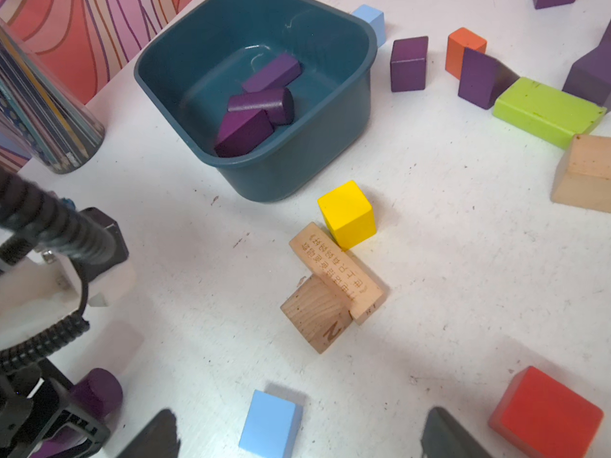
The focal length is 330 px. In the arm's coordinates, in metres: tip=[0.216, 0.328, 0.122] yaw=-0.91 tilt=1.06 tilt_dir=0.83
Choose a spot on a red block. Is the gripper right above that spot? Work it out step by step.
Red block: at (547, 419)
Spot straight below the gripper: (356, 448)
Offset right in the picture ≈ 0.090 m
Offset up in the picture ≈ 0.008 m
Picture right, in the arm's axes = (cos(yaw), sin(yaw)) = (cos(-0.91), sin(-0.91)) = (0.614, -0.790)
Picture up, in the arm's axes = (-sin(yaw), cos(yaw)) = (0.790, 0.614)
Move = offset right * picture right + offset up * picture up = 0.090 * (0.614, -0.790) + 0.008 * (0.790, 0.614) = (0.062, -0.066) m
Target = tip + move = (0.216, 0.328) + (0.062, -0.066) = (0.278, 0.262) m
Length of the move = sqrt(0.062^2 + (-0.066)^2) = 0.091 m
Lined up (within 0.02 m)? 0.091 >= 0.02, so no
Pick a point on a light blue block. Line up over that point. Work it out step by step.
Light blue block: at (271, 427)
Spot straight below the gripper: (356, 448)
Offset right in the picture ≈ -0.048 m
Offset up in the picture ≈ 0.010 m
Picture right, in the arm's axes = (cos(yaw), sin(yaw)) = (cos(-0.91), sin(-0.91)) = (0.614, -0.790)
Picture up, in the arm's axes = (-sin(yaw), cos(yaw)) = (0.790, 0.614)
Move = offset right * picture right + offset up * picture up = -0.048 * (0.614, -0.790) + 0.010 * (0.790, 0.614) = (-0.022, 0.044) m
Target = tip + move = (0.216, 0.328) + (-0.022, 0.044) = (0.194, 0.372) m
Length of the move = sqrt((-0.022)^2 + 0.044^2) = 0.049 m
Lined up before moving (within 0.02 m)? 0.049 >= 0.02, so no
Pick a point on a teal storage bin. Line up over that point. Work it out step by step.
Teal storage bin: at (353, 77)
Spot straight below the gripper: (356, 448)
Offset right in the picture ≈ 0.026 m
Offset up in the picture ≈ 0.209 m
Picture right, in the arm's axes = (cos(yaw), sin(yaw)) = (cos(-0.91), sin(-0.91)) = (0.614, -0.790)
Picture up, in the arm's axes = (-sin(yaw), cos(yaw)) = (0.790, 0.614)
Move = offset right * picture right + offset up * picture up = 0.026 * (0.614, -0.790) + 0.209 * (0.790, 0.614) = (0.181, 0.108) m
Target = tip + move = (0.216, 0.328) + (0.181, 0.108) = (0.397, 0.436) m
Length of the move = sqrt(0.181^2 + 0.108^2) = 0.211 m
Lined up before moving (within 0.02 m)? 0.211 >= 0.02, so no
